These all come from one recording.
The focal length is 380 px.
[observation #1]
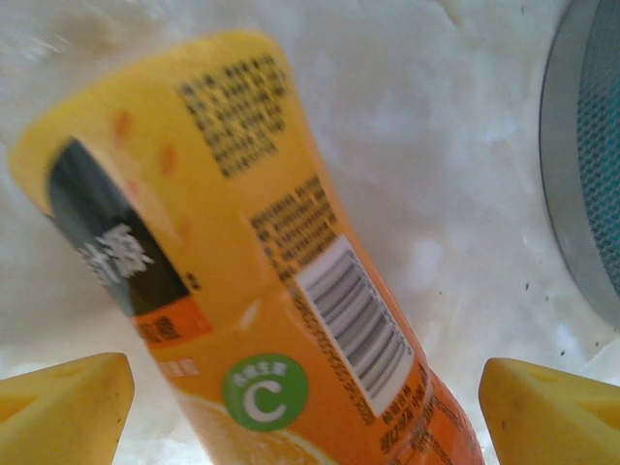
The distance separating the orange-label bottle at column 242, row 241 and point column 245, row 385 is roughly 0.027m.
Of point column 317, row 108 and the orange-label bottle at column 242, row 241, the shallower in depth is the orange-label bottle at column 242, row 241.
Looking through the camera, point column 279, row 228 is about 0.069m away.
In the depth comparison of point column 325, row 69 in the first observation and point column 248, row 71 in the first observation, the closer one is point column 248, row 71 in the first observation.
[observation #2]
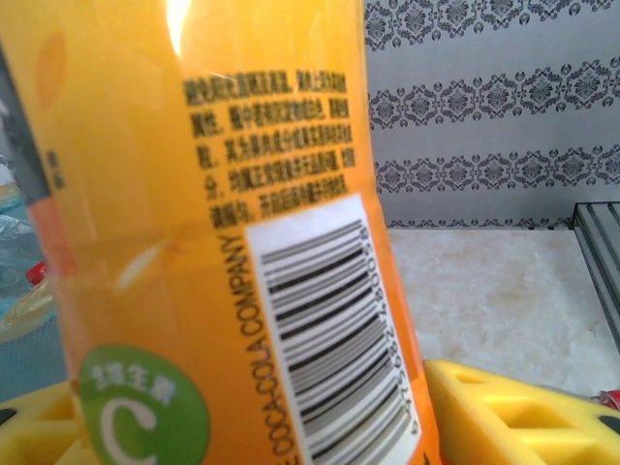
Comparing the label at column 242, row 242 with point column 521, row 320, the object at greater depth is point column 521, row 320.
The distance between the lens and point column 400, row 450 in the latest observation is 0.062m.
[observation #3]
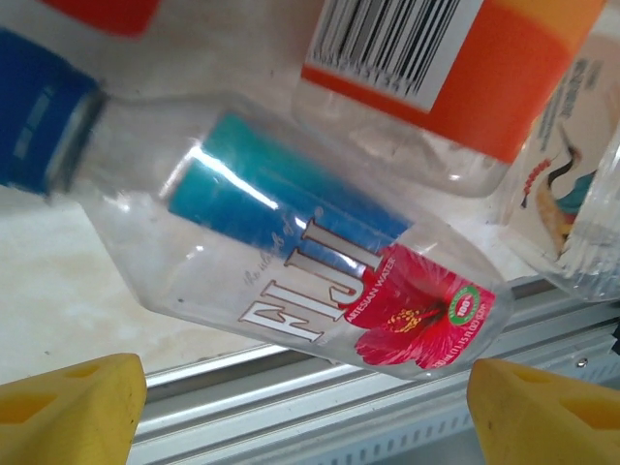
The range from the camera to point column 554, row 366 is 0.291m.
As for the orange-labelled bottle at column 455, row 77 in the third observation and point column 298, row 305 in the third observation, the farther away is point column 298, row 305 in the third observation.
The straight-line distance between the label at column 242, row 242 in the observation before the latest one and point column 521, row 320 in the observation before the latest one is 0.535m.
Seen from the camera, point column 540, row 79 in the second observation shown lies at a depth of 0.570m.
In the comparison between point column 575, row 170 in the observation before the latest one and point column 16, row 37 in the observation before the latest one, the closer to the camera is point column 16, row 37 in the observation before the latest one.
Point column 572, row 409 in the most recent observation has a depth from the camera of 0.069m.
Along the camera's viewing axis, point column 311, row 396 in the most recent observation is 0.219m out.
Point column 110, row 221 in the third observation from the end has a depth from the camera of 0.064m.
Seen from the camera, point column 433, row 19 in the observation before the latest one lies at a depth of 0.568m.
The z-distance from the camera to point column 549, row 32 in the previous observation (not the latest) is 0.532m.
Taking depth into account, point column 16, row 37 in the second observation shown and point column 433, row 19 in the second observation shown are 0.643m apart.
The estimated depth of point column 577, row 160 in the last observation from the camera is 0.130m.
